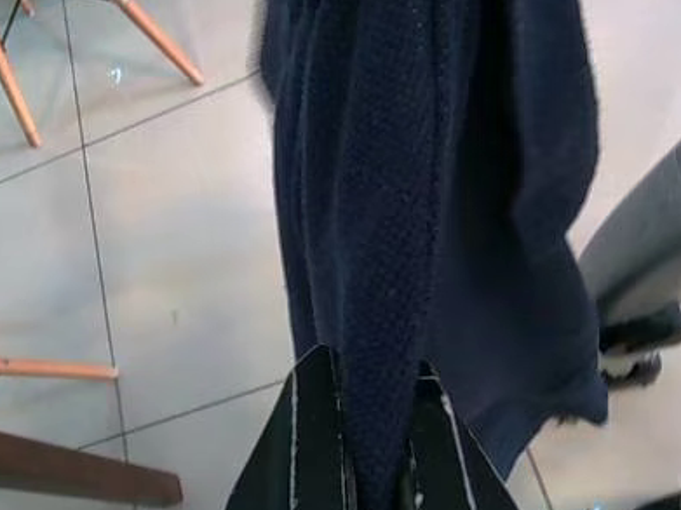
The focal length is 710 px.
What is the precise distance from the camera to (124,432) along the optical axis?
3.606ft

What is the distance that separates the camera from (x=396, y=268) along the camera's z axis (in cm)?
8.1

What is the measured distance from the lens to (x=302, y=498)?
70mm

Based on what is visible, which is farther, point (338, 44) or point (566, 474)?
point (566, 474)

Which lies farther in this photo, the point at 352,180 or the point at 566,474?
the point at 566,474

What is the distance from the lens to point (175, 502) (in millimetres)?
945

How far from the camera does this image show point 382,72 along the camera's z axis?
0.270ft

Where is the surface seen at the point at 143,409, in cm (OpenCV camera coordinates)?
(-31.0, 24.4, 109.9)

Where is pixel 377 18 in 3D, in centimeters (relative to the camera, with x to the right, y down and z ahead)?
(0.4, -2.7, 8.3)

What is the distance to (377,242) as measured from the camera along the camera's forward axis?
0.268ft

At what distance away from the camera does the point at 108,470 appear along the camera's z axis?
83.9cm

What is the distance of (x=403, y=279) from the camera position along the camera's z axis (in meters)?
0.08

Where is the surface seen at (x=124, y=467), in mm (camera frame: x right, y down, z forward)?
(-268, 263, 861)

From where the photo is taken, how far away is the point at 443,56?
0.08 metres

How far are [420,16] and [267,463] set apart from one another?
53 mm

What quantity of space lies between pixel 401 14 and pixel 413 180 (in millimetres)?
19

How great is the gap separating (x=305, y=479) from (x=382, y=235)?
0.093ft

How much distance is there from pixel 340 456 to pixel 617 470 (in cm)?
92.0
